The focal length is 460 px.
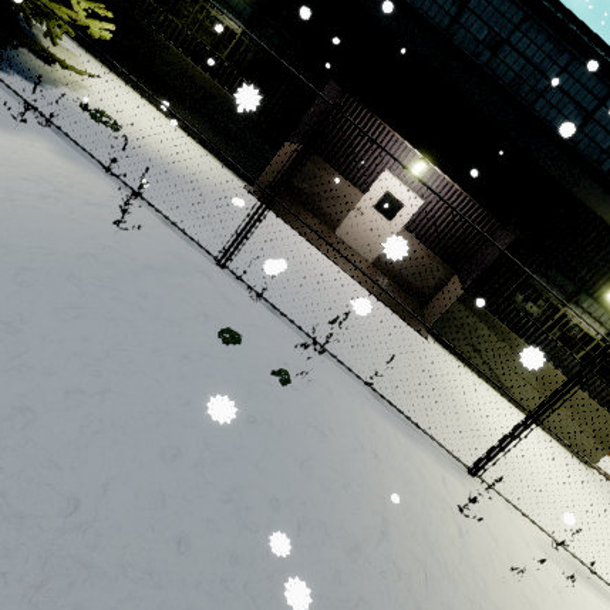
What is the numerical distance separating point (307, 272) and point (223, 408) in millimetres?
8620

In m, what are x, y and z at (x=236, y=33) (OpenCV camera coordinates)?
(-1.66, -6.76, 11.11)

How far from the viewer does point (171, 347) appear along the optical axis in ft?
17.1

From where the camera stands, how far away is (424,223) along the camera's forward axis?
519 inches

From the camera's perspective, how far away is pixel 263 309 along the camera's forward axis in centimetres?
729

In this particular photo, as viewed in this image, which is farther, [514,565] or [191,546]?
[514,565]

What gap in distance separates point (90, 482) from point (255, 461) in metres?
1.58

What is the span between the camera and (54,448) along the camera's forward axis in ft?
11.8

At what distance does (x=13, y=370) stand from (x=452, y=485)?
5.80m

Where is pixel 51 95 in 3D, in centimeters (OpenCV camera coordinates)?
(-448, -376, 841)

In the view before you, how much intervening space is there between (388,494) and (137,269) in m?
4.19

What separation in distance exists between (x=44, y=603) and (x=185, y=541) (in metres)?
0.98

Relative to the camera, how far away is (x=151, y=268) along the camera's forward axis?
618 cm

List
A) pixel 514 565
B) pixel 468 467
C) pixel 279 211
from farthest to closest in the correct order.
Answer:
pixel 279 211, pixel 468 467, pixel 514 565

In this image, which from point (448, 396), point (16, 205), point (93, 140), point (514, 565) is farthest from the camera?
point (448, 396)

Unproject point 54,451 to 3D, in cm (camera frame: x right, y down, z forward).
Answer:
(-179, 105, 358)

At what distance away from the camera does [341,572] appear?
14.1 ft

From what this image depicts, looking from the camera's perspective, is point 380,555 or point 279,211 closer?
point 380,555

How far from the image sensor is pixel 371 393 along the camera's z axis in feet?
24.3

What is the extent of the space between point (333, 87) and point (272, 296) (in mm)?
6719

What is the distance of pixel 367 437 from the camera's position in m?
6.33

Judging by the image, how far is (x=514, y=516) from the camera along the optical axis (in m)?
7.26

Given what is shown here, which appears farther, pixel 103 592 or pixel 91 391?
pixel 91 391
